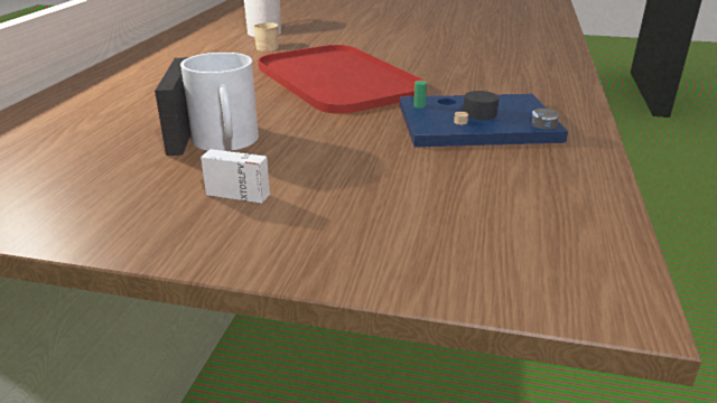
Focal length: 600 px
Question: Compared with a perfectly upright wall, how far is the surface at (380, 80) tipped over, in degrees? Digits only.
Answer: 90

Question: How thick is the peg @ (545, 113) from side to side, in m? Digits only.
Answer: 0.034

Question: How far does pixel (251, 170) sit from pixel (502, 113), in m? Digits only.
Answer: 0.392

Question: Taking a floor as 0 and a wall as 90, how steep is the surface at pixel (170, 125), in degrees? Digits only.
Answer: 90

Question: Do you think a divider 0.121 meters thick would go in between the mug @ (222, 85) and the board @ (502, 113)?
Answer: yes

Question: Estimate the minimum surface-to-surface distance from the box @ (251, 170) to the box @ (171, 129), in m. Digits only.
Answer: 0.104

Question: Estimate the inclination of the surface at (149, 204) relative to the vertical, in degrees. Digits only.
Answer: 90

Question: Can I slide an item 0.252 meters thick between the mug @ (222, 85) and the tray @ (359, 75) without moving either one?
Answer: no

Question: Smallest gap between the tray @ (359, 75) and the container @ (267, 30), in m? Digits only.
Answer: 0.064

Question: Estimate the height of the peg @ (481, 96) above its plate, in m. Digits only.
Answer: 0.026

